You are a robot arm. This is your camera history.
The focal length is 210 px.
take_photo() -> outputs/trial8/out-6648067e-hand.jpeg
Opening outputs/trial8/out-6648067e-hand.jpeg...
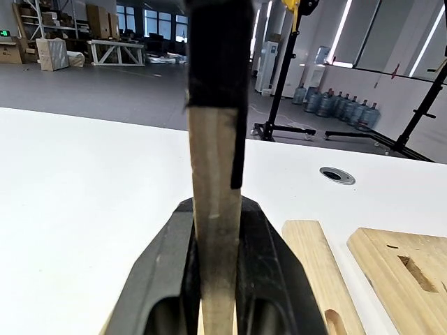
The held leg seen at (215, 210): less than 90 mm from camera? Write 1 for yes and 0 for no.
1

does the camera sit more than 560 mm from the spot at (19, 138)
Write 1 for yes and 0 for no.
0

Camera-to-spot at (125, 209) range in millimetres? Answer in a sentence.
The depth at the spot at (125, 209) is 239 mm.

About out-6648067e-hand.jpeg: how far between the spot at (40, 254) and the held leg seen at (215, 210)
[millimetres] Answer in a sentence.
The real-world distance between the spot at (40, 254) and the held leg seen at (215, 210) is approximately 205 mm.

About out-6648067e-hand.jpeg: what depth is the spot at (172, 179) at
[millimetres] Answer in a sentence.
The spot at (172, 179) lies at roughly 299 mm from the camera.

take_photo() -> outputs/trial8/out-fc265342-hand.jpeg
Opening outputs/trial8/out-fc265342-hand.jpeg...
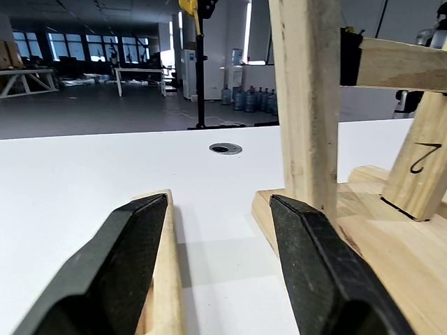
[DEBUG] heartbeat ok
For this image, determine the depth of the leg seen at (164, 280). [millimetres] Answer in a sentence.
Measured from the camera, the leg seen at (164, 280) is 119 mm away.

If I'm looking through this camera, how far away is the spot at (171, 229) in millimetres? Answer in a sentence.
The z-distance from the camera to the spot at (171, 229) is 157 mm.

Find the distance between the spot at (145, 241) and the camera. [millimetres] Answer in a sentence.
Measured from the camera, the spot at (145, 241) is 76 mm away.

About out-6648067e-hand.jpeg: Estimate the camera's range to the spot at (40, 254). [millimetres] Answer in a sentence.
From the look of it, the spot at (40, 254) is 181 mm from the camera.

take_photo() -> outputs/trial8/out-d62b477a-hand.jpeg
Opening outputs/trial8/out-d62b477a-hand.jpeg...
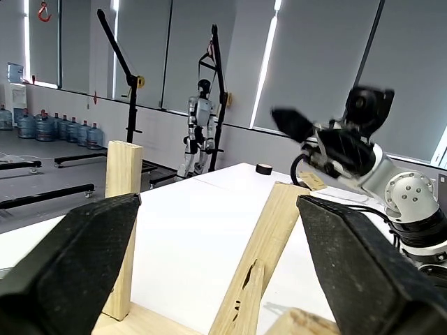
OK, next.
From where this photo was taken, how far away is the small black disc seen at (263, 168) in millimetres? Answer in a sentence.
The depth of the small black disc seen at (263, 168) is 1114 mm.

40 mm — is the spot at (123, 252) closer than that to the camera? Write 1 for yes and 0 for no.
0

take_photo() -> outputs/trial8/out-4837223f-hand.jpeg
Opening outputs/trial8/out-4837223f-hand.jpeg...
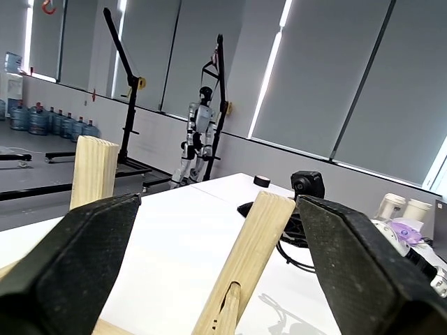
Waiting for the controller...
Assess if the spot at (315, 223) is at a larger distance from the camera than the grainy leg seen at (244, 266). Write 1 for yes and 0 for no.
0

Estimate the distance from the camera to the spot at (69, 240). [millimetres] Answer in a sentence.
Along the camera's viewing axis, the spot at (69, 240) is 55 mm out.

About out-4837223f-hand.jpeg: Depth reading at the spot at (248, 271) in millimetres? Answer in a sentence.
The camera is separated from the spot at (248, 271) by 167 mm.

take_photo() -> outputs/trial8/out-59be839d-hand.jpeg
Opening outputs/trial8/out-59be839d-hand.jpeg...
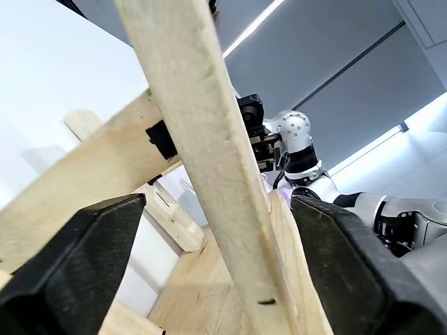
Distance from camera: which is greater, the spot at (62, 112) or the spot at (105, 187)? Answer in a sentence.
Between the spot at (62, 112) and the spot at (105, 187), the one lying at greater depth is the spot at (62, 112).

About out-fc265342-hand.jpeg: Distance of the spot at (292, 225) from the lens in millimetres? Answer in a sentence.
The spot at (292, 225) has a depth from the camera of 75 mm.

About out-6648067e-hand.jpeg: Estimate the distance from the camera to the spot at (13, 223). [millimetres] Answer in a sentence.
The depth at the spot at (13, 223) is 203 mm.

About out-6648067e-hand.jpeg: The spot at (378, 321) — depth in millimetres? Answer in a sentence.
In camera coordinates, the spot at (378, 321) has a depth of 170 mm.

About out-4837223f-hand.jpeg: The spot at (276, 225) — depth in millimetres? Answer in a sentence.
The distance from the camera to the spot at (276, 225) is 162 mm.

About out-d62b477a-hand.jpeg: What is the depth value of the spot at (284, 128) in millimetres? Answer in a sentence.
The spot at (284, 128) has a depth from the camera of 251 mm.

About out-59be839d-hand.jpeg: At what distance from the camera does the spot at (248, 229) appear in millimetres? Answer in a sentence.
The distance between the camera and the spot at (248, 229) comes out to 85 mm.

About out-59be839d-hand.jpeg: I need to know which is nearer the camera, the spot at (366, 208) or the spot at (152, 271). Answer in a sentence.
Of the spot at (152, 271) and the spot at (366, 208), the one nearer the lens is the spot at (152, 271).

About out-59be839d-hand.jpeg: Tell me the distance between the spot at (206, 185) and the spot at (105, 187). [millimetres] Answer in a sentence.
In the real scene, the spot at (206, 185) and the spot at (105, 187) are separated by 72 mm, point to point.

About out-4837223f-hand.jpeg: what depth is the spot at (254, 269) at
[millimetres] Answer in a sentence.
Seen from the camera, the spot at (254, 269) lies at a depth of 167 mm.

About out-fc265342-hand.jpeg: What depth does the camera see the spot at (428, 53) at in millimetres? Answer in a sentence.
The z-distance from the camera to the spot at (428, 53) is 130 mm.

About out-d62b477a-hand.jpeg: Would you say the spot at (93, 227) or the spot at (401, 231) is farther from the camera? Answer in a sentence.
From the camera's viewpoint, the farther of the spot at (93, 227) and the spot at (401, 231) is the spot at (401, 231).

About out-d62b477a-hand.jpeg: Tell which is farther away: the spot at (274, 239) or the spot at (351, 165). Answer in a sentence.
From the camera's viewpoint, the farther of the spot at (274, 239) and the spot at (351, 165) is the spot at (351, 165).

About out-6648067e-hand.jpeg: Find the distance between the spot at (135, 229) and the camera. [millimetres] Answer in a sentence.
The distance from the camera to the spot at (135, 229) is 217 mm.

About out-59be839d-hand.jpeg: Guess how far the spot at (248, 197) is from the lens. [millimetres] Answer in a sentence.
The distance between the camera and the spot at (248, 197) comes out to 80 mm.

